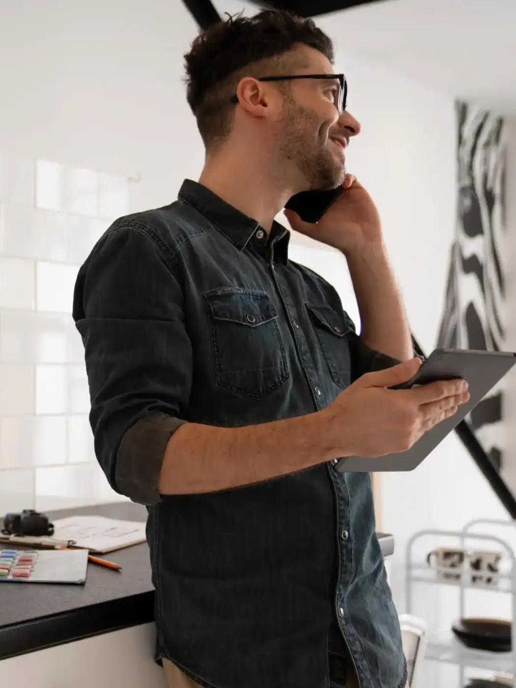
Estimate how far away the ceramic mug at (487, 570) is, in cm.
291.6
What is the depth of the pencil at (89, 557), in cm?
133.1
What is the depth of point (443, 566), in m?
2.953
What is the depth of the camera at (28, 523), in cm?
156.2
